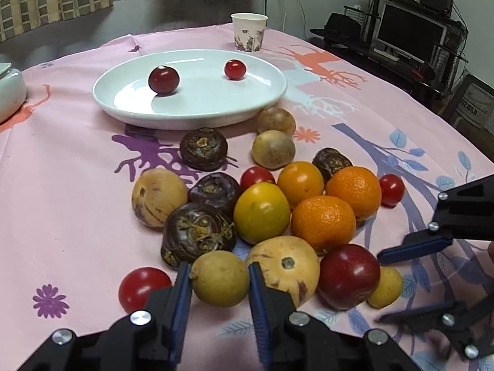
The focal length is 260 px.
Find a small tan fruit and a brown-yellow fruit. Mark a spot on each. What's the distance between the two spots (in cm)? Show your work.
Small tan fruit: at (219, 276), depth ≈ 10.4 cm
Brown-yellow fruit: at (160, 191), depth ≈ 17.0 cm
Gap in the image plane ≈ 5.4 cm
Depth gap = 17.0 - 10.4 = 6.6 cm
Total distance = √(gap in the image plane² + depth gap²) = √(5.4² + 6.6²) = 8.5 cm
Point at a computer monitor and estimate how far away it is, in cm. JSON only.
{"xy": [409, 33], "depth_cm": 97.1}
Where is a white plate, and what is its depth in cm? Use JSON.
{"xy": [205, 98], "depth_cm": 32.1}
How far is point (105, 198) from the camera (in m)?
0.206
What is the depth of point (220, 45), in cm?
50.0
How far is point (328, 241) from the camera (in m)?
0.155
